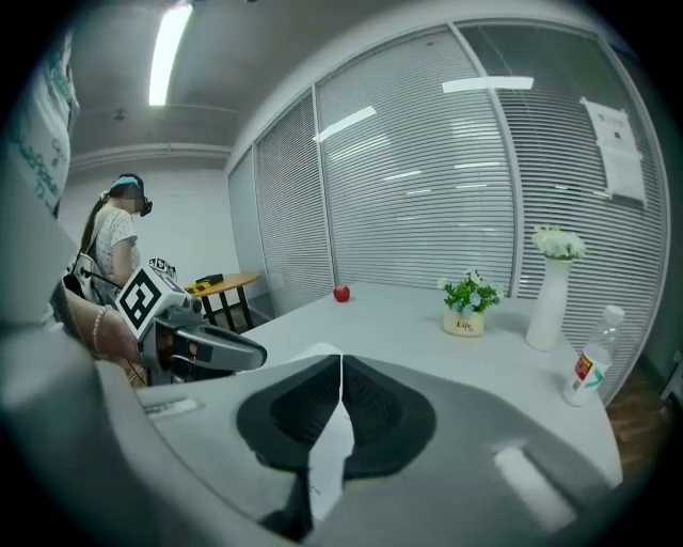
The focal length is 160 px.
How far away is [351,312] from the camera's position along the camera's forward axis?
0.65 metres

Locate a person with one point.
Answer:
[112, 256]

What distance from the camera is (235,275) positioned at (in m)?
1.93

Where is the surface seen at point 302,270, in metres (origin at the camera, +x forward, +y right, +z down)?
(1.443, -0.377, -0.031)

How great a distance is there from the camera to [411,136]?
666mm

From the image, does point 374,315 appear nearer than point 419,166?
Yes

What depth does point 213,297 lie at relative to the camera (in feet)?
7.73

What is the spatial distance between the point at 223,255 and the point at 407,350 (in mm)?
3030

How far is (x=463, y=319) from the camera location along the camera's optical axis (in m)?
0.38

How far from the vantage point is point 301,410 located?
6.4 centimetres

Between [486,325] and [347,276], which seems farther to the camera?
[347,276]

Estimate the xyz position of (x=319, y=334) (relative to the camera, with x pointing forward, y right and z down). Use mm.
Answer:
(500, -79, 197)

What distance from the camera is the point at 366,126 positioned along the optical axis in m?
0.79

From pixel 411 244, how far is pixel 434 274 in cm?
20.3

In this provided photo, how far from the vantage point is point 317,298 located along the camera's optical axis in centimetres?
140.4

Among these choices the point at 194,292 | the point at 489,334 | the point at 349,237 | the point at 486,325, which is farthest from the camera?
the point at 194,292

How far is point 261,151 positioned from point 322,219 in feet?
4.34

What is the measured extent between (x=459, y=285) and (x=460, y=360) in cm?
20.1
